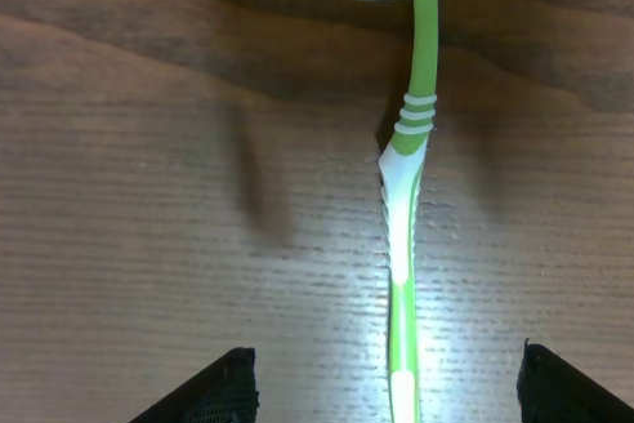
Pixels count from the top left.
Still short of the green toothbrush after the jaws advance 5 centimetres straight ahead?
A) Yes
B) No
B
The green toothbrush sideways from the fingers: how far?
right 0.7 centimetres
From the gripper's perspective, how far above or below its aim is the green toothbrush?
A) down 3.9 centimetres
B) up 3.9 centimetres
B
